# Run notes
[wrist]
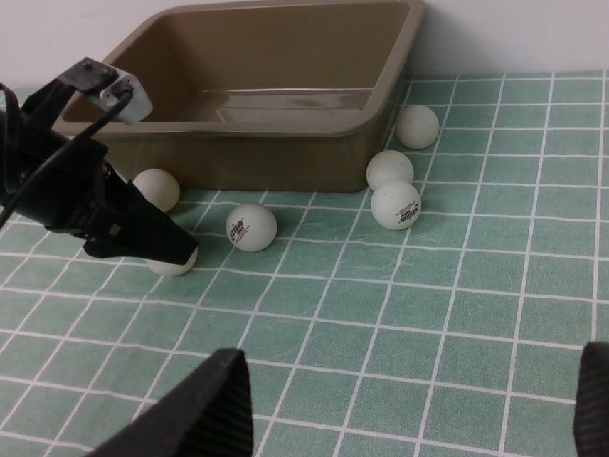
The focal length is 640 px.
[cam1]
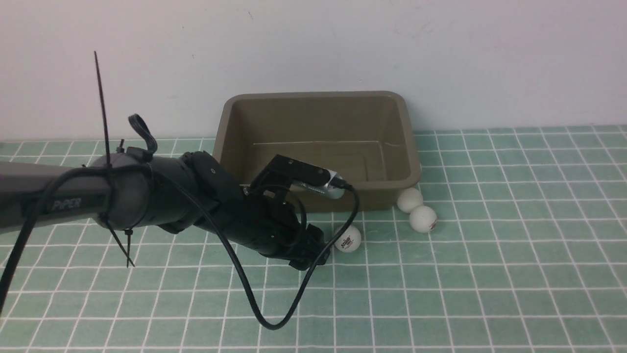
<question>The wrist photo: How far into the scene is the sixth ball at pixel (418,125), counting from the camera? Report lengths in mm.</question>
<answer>578 mm</answer>
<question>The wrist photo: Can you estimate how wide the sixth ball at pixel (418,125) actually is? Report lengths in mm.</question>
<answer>40 mm</answer>
